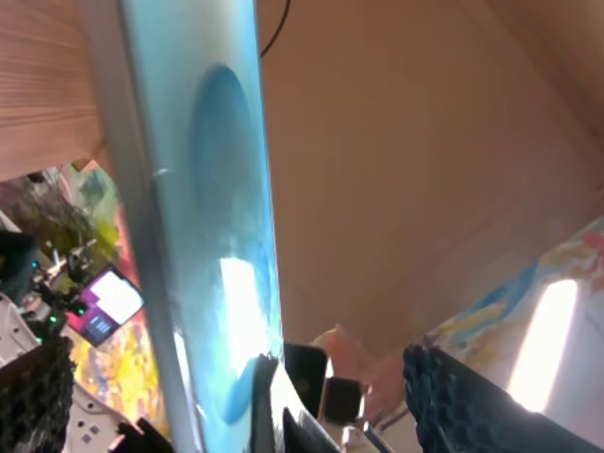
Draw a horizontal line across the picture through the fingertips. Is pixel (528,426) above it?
no
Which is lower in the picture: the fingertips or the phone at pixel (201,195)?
the fingertips
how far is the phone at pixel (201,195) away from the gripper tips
approx. 4 centimeters
